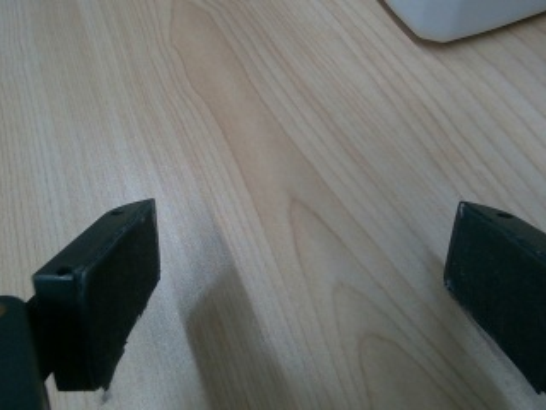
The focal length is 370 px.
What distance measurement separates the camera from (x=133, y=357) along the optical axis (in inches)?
4.30

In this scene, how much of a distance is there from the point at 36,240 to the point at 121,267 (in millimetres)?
78

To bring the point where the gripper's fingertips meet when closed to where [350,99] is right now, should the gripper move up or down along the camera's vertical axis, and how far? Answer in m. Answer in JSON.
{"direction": "up", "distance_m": 0.046}

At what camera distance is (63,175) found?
14.3 cm

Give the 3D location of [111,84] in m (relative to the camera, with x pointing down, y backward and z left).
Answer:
(-0.053, -0.162, 0.071)

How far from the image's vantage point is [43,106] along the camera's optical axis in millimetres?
161

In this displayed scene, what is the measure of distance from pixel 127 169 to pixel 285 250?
0.069m

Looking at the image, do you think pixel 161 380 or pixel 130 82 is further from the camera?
pixel 130 82

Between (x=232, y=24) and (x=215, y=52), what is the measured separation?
0.018 m

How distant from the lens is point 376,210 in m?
0.121

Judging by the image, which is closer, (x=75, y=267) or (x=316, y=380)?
(x=75, y=267)

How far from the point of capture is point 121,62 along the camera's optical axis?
16.8 cm

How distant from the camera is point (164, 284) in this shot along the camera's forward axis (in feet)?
0.388

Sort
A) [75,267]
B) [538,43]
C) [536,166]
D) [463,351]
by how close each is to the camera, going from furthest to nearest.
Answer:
[538,43]
[536,166]
[463,351]
[75,267]

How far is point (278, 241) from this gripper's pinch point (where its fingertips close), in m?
0.010

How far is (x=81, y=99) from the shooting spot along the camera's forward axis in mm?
160

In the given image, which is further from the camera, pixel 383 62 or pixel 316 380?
pixel 383 62

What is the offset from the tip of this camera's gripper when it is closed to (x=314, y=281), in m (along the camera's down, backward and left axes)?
(0.017, -0.001, -0.006)

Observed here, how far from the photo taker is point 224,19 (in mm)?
171

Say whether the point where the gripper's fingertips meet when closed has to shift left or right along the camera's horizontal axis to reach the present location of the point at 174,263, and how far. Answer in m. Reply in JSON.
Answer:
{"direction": "left", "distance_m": 0.039}

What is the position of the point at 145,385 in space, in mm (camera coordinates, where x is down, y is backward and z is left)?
(52, -105, 37)

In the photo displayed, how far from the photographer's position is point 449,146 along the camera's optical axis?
0.128 m

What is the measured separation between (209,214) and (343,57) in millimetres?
85

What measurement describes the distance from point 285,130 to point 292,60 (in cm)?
3.6

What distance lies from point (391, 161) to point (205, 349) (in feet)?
0.280

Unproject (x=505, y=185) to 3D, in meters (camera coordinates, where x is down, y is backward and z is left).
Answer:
(-0.006, -0.119, -0.074)

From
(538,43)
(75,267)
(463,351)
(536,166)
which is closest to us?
(75,267)
